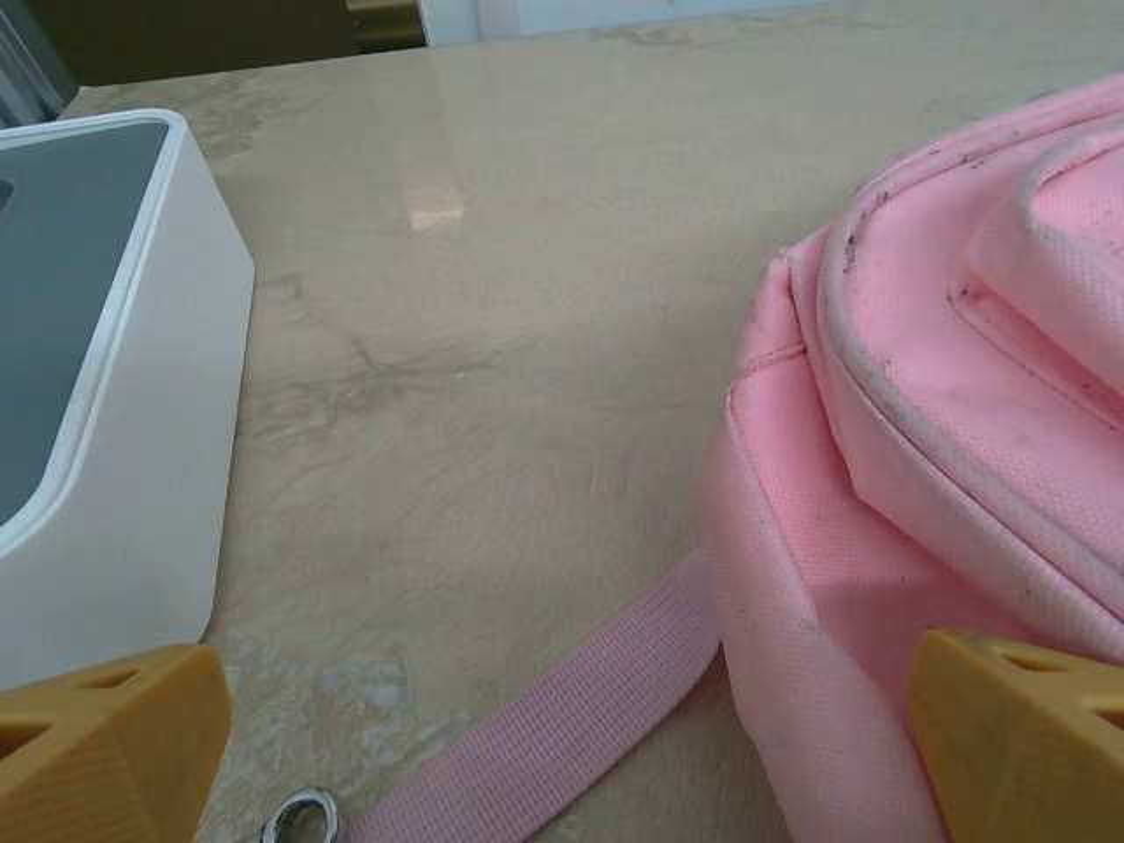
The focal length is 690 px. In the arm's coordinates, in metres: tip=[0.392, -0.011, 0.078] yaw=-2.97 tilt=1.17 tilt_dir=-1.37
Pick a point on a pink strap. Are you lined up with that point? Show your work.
Pink strap: at (580, 712)
Where the gripper would land if lowered straight down: (594, 788)
Error right in the picture ≈ -0.002 m
Error up in the picture ≈ 0.016 m
Picture right, in the arm's axes = (cos(yaw), sin(yaw)) = (cos(-2.97), sin(-2.97)) = (-0.985, -0.171)
Picture up, in the arm's axes = (-sin(yaw), cos(yaw)) = (0.171, -0.985)
Move = error right * picture right + error up * picture up = -0.002 * (-0.985, -0.171) + 0.016 * (0.171, -0.985) = (0.005, -0.015) m
Goal = tip + move = (0.392, -0.011) + (0.005, -0.015) = (0.397, -0.026) m
Distance to move = sqrt(0.005^2 + (-0.015)^2) = 0.016 m
Lined up (within 0.02 m)? 0.016 < 0.02, so yes
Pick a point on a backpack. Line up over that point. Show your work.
Backpack: at (949, 439)
Where the gripper would land if lowered straight down: (594, 788)
Error right in the picture ≈ 0.057 m
Error up in the picture ≈ 0.029 m
Picture right, in the arm's axes = (cos(yaw), sin(yaw)) = (cos(-2.97), sin(-2.97)) = (-0.985, -0.171)
Picture up, in the arm's axes = (-sin(yaw), cos(yaw)) = (0.171, -0.985)
Move = error right * picture right + error up * picture up = 0.057 * (-0.985, -0.171) + 0.029 * (0.171, -0.985) = (-0.051, -0.038) m
Goal = tip + move = (0.392, -0.011) + (-0.051, -0.038) = (0.341, -0.049) m
Distance to move = sqrt((-0.051)^2 + (-0.038)^2) = 0.064 m
Lined up before moving (within 0.02 m)? 0.064 >= 0.02, so no
